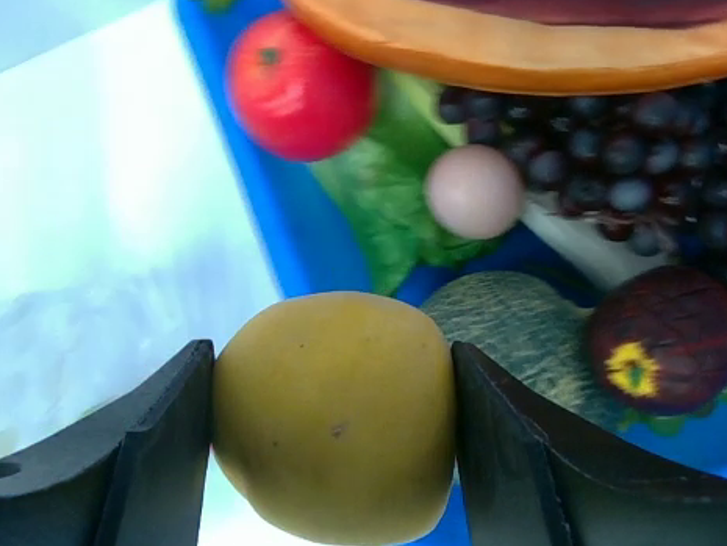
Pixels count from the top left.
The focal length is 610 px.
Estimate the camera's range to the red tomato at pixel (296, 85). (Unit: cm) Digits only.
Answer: 29.8
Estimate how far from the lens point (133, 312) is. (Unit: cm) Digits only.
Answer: 50.5
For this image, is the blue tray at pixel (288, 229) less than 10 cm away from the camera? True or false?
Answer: False
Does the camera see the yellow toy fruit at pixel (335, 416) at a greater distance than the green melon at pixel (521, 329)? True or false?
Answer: False
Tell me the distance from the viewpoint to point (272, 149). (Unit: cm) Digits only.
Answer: 32.4
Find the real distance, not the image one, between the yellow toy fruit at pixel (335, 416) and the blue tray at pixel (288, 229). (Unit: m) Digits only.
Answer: 0.225
